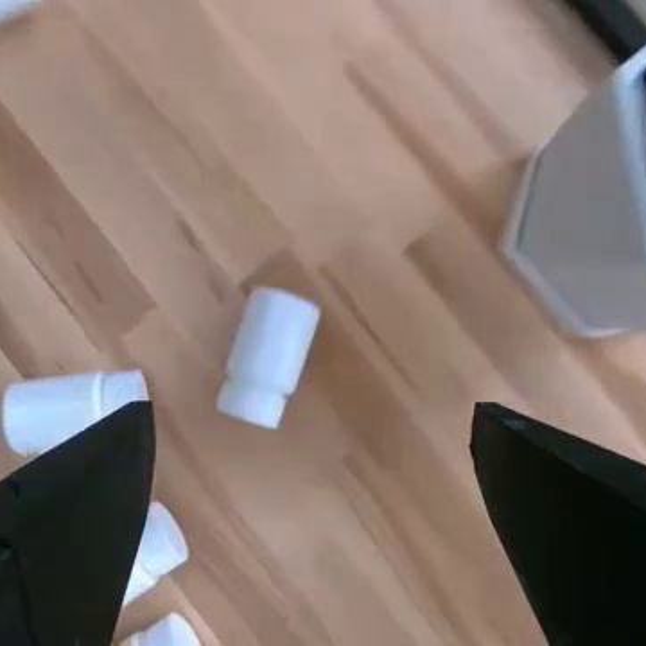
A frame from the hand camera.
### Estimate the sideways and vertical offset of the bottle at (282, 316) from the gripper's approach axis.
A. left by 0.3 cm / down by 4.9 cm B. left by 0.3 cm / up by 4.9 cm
A. left by 0.3 cm / down by 4.9 cm

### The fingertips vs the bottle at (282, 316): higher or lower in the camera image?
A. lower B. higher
A. lower

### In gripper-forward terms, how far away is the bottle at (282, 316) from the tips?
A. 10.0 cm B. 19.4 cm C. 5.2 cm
B. 19.4 cm

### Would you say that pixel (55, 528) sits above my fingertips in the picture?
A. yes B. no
B. no

